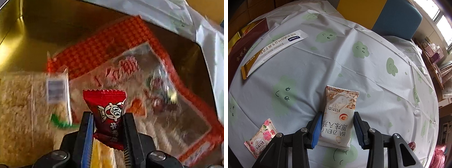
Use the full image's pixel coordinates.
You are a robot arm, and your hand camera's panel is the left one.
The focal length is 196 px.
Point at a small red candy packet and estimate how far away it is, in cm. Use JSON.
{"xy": [107, 110], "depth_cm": 11.5}
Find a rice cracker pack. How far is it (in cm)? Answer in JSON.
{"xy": [25, 108], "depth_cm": 17.4}
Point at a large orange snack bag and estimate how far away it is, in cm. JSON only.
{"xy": [140, 79], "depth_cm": 22.0}
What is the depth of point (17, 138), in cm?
15.6
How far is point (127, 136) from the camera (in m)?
0.096
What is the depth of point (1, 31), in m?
0.225
